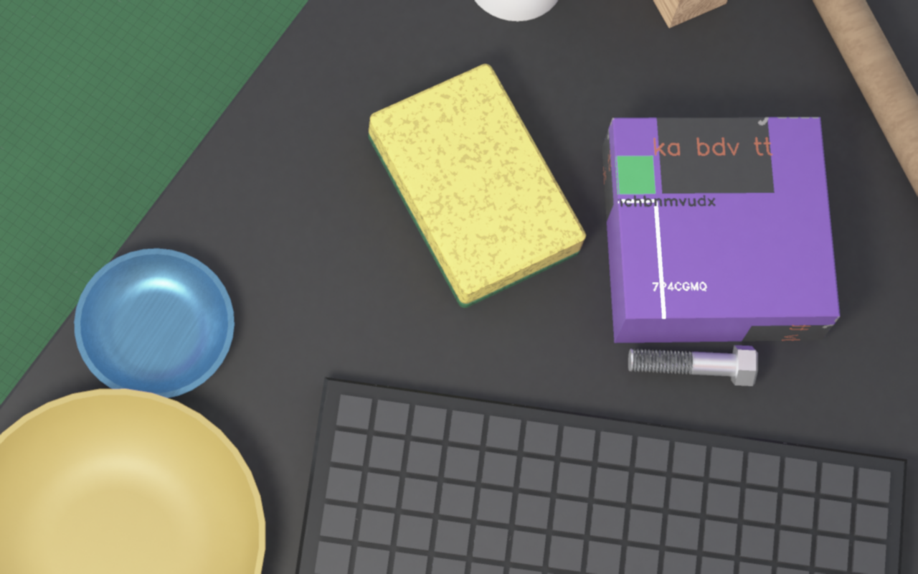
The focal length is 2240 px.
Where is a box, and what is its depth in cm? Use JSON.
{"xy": [718, 229], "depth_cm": 114.6}
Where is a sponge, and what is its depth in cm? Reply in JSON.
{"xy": [475, 185], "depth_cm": 115.9}
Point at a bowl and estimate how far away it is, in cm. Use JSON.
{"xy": [154, 323], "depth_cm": 114.5}
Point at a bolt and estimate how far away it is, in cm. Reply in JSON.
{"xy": [700, 363], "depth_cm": 115.0}
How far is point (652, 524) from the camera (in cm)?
111.7
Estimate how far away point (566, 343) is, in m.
1.163
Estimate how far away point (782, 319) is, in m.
1.138
